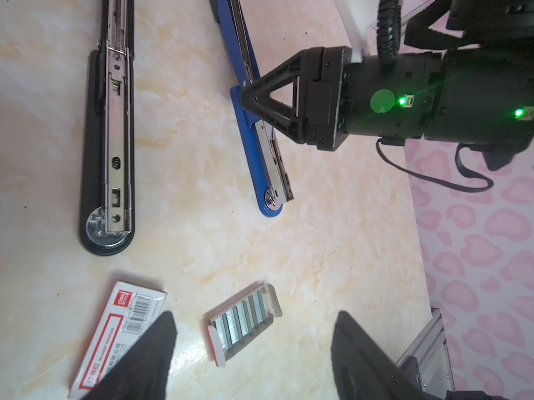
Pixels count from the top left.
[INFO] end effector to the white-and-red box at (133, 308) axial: 59 mm.
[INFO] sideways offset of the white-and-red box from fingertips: Left by 88 mm.
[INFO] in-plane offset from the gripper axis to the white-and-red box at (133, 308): Left by 88 mm / down by 64 mm.
